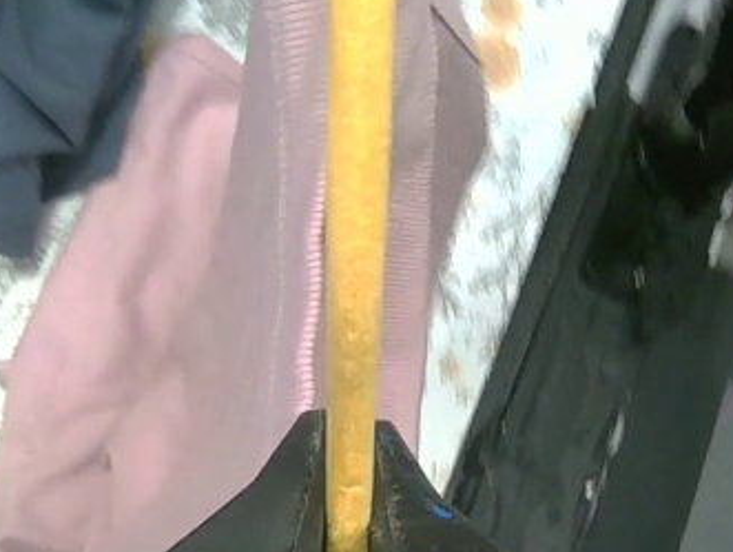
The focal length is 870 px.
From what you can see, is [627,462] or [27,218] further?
[627,462]

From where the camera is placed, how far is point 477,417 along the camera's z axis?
47.0 cm

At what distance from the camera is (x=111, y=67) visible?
17.83 inches

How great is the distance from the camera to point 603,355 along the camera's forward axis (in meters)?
0.497

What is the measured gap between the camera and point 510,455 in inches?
18.41

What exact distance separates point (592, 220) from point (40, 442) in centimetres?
32.9

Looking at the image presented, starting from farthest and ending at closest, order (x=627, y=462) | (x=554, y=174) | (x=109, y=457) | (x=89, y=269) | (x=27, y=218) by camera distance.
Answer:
(x=554, y=174) → (x=627, y=462) → (x=89, y=269) → (x=27, y=218) → (x=109, y=457)

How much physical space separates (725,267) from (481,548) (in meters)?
0.490

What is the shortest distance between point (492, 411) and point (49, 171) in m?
0.265

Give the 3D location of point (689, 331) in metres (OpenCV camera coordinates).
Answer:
(0.191, 0.033, 0.512)

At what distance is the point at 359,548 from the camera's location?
3.66 inches

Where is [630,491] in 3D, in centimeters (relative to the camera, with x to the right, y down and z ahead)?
(14.6, 11.9, 47.4)

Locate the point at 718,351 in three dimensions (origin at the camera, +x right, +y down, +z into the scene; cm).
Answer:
(20.8, 4.5, 51.2)

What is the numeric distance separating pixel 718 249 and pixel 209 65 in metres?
0.322

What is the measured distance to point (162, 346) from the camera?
0.435 meters

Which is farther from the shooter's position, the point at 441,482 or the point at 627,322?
the point at 627,322

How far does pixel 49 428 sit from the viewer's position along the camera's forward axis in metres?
0.402

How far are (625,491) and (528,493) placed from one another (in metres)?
0.057

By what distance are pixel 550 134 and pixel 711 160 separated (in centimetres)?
9.7

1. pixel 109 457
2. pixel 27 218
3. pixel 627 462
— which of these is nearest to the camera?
pixel 109 457

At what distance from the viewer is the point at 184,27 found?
1.648 ft

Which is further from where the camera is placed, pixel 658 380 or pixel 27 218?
pixel 658 380

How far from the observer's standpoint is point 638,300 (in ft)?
1.672
